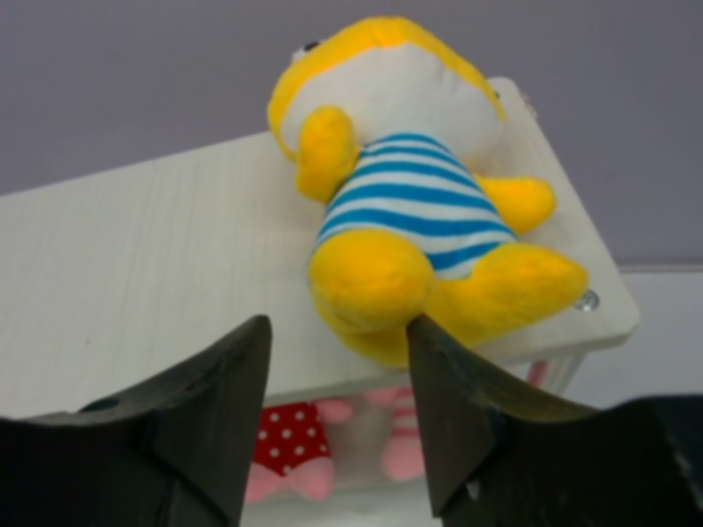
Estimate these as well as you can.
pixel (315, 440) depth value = 41.2 cm.
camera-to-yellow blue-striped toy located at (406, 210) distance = 15.1 cm.
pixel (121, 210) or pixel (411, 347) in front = Pixel (411, 347).
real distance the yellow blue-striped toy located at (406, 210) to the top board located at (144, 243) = 19.9 cm.
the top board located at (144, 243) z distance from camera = 27.8 cm.
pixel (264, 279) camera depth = 24.2 cm.
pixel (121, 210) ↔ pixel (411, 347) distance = 25.0 cm.
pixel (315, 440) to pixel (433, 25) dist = 37.7 cm.
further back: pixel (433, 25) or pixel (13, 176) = Pixel (13, 176).
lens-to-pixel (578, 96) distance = 37.9 cm.
